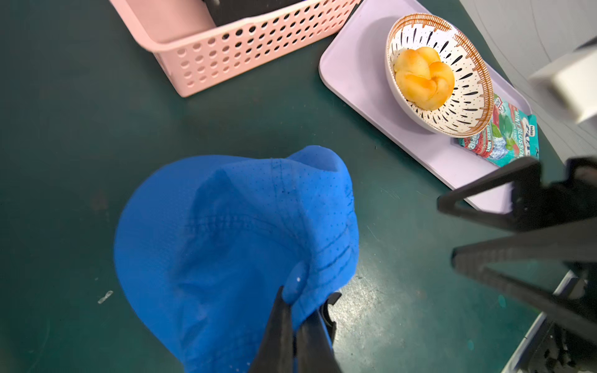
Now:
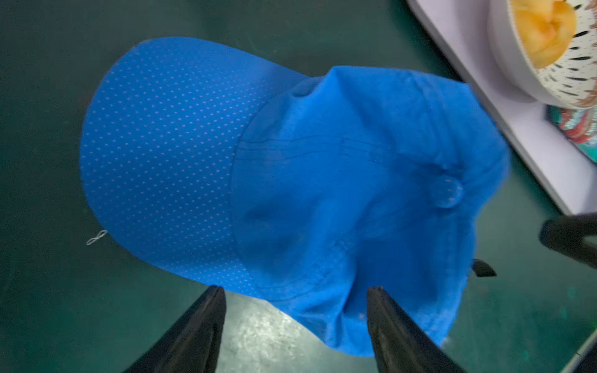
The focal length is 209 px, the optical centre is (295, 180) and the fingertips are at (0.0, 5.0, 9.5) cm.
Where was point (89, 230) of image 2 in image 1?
[99, 292]
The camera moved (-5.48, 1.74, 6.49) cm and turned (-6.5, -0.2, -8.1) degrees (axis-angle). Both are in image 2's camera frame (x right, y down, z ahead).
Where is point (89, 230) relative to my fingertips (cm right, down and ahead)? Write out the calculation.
Same point in image 1: (99, 292)
Lens distortion: small
Without the rotation = (99, 292) rotated by (6.5, 0.2, 8.1) degrees = (97, 236)
Shift in x = 97 - 89 = 8 px, too small to triangulate
Depth by eye ~ 13.5 cm
Right of the camera ~ -13.3 cm
Down from the camera ~ 3.0 cm
Offset = (right, down, depth) - fingertips = (-13.3, 3.0, 13.5) - (0.0, 5.0, 9.5) = (-13.3, -2.0, 4.0) cm
Would the fingertips close on that exact spot? no
